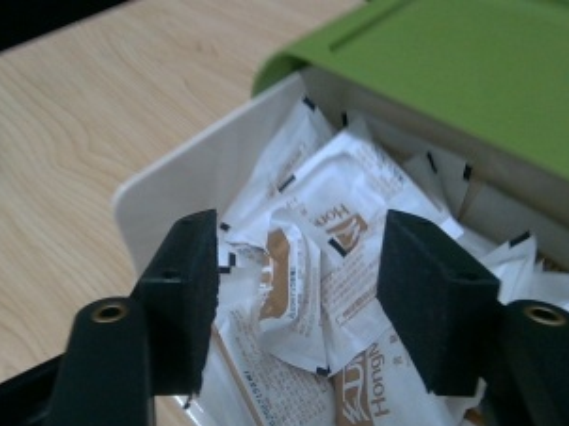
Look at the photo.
Question: Grasp planning: width of the packet at (291, 328)? [metres] Return JSON.
Answer: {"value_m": 0.021}

Question: The packet at (291, 328) — real length? [metres] Return JSON.
Answer: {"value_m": 0.060}

Question: what depth is the packet at (291, 328) at
[metres] Return JSON.
Answer: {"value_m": 0.149}

Question: What distance separates the green lid from the camera? [metres] Return JSON.
Answer: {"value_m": 0.150}

